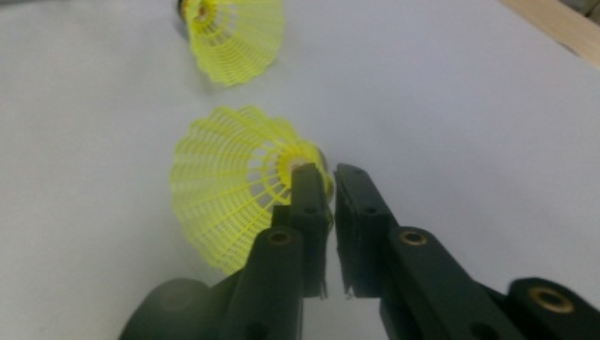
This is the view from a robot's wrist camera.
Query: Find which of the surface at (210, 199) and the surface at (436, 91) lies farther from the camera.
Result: surface at (436, 91)
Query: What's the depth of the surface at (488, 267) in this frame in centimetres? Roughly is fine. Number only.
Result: 17
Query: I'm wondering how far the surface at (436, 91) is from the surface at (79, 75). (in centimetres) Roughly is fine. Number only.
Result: 24
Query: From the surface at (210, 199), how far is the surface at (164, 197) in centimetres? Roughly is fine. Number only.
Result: 3
